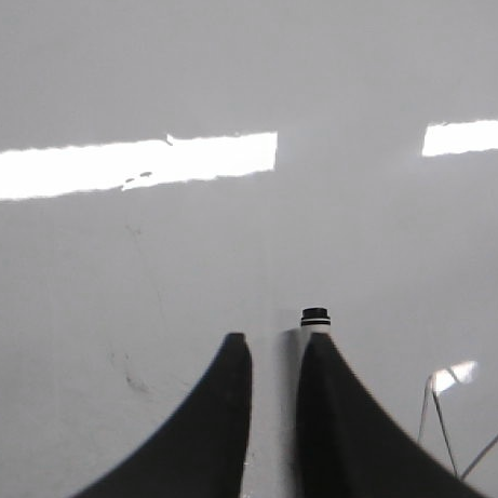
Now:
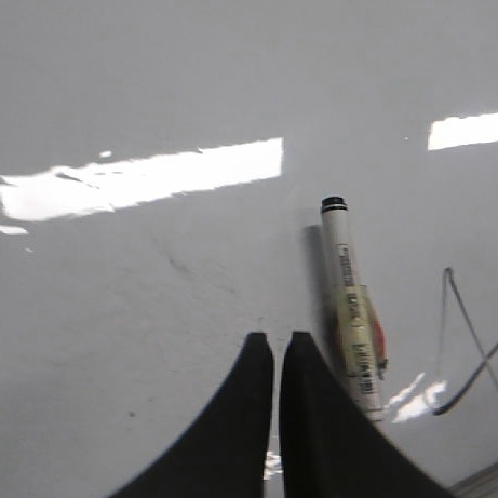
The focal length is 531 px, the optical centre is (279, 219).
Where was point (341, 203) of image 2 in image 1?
[324, 316]
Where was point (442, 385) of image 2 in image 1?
out of view
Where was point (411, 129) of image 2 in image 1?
[405, 215]
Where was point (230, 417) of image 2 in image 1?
on the gripper
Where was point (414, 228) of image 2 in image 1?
[399, 330]
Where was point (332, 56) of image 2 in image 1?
[328, 130]
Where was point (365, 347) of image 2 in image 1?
hidden
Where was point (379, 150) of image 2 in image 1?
[370, 240]
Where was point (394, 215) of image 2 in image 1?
[380, 316]
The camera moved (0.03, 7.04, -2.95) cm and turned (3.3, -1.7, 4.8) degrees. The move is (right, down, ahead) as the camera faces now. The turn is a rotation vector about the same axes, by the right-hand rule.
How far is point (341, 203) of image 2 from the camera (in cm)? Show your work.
In image 1: (324, 316)
Lens distortion: small
With the camera's turn undone = (324, 316) rotated by (-3.3, 1.7, -4.8) degrees = (350, 343)
Parallax in y = 343 − 203 = 140 px
Pixels from centre = 343 − 219 = 124 px
Depth = (focal length × move down − pixels from centre × move ahead) ÷ parallax = (531 × 7.04 − 124 × (-2.95)) ÷ 140 = (3738.24 − (-365.8)) ÷ 140 = 4104.04 ÷ 140 = 29.3 cm
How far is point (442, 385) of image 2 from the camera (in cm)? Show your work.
In image 1: out of view, so can't triangulate
Depth ≈ 30.4 cm
